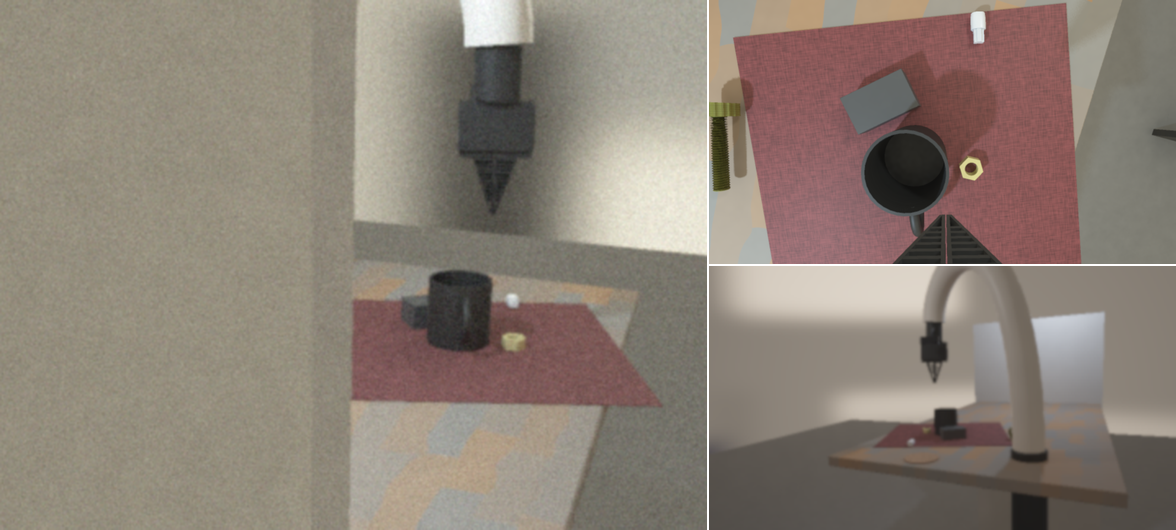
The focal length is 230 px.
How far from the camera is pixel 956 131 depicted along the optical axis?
296 millimetres

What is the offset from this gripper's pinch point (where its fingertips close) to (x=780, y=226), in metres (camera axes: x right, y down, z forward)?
(-0.211, 0.069, 0.175)

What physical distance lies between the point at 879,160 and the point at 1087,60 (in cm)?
28.1

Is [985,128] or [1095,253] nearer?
[985,128]

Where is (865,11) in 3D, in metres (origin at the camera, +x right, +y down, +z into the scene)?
(-0.094, -0.146, 0.284)

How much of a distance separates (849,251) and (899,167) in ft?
0.434

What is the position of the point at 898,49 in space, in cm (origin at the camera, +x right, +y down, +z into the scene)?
(-5.3, -10.1, 28.7)

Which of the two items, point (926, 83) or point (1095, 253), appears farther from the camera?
point (1095, 253)

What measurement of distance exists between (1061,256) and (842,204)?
29.6 cm

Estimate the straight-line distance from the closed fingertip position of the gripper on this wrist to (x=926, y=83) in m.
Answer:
0.199

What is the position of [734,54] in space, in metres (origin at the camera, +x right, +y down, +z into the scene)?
(-0.254, -0.094, 0.287)

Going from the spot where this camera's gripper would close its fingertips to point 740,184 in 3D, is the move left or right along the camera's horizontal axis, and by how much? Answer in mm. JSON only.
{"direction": "left", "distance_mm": 260}

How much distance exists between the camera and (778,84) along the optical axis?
0.947 feet

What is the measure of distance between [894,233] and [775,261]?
16.0 centimetres

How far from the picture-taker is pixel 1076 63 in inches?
11.52

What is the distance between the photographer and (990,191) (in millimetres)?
303

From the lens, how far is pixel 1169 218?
4.192ft

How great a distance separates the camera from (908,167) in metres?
0.295

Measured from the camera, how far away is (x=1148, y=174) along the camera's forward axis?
1.256 metres

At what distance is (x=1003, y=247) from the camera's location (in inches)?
12.19

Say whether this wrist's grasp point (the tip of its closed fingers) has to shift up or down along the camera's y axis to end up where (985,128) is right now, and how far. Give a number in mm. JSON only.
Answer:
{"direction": "up", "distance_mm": 57}

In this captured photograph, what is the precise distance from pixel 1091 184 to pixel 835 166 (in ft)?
4.462

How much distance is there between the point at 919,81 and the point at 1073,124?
0.201 metres

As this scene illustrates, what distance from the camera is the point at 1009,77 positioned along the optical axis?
0.291 meters
